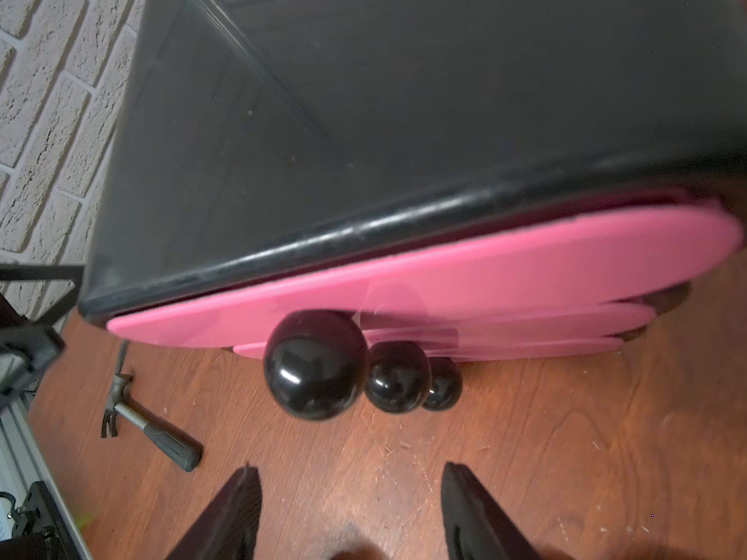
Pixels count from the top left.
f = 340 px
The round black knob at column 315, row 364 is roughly 2.6 cm across.
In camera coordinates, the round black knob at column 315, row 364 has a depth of 7.9 cm.
